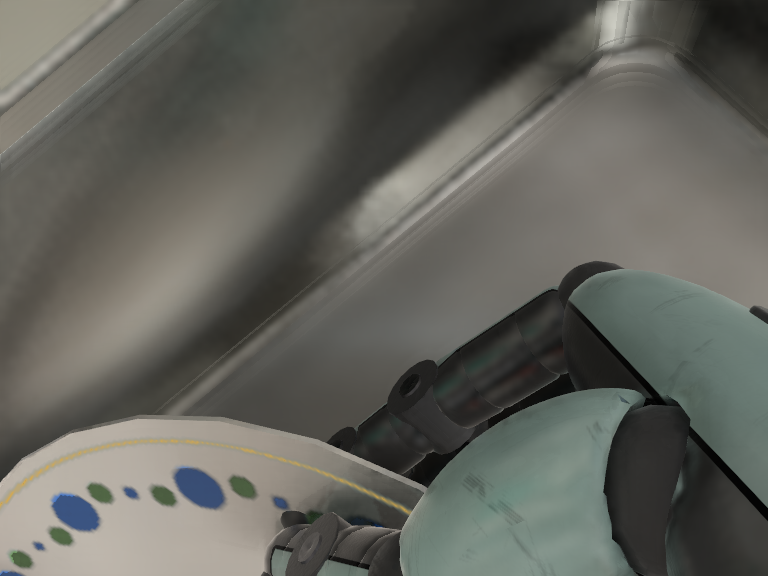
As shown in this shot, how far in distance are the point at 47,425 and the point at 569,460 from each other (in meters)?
0.189

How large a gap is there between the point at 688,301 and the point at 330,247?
0.168 meters

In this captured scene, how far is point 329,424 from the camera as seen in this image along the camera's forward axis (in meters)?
0.261

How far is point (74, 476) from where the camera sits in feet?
0.535

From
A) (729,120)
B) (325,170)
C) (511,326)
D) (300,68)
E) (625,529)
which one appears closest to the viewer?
(625,529)

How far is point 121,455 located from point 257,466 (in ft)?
0.113

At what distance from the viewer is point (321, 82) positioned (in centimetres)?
17.0

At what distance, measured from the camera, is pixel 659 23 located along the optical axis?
0.817 ft

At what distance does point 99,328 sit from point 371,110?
0.309ft

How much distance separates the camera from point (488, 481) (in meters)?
0.082

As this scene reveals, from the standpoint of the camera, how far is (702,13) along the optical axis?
0.231 m

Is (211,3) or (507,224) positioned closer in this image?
(211,3)

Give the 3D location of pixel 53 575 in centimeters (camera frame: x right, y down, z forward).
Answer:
(-8.4, 7.3, 18.2)

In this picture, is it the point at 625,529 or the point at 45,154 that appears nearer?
the point at 625,529

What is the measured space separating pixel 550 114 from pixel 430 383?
6.59 inches

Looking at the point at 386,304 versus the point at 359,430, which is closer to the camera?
the point at 359,430

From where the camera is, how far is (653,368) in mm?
83

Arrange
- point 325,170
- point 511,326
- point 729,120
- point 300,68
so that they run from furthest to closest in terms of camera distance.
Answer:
point 729,120
point 325,170
point 300,68
point 511,326

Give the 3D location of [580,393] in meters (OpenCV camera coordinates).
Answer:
(0.023, 0.012, 0.084)

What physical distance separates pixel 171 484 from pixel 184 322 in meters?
0.078

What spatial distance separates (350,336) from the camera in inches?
10.48

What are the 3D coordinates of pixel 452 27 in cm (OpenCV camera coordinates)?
(1.8, -6.8, 18.8)

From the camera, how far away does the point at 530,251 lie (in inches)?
10.22
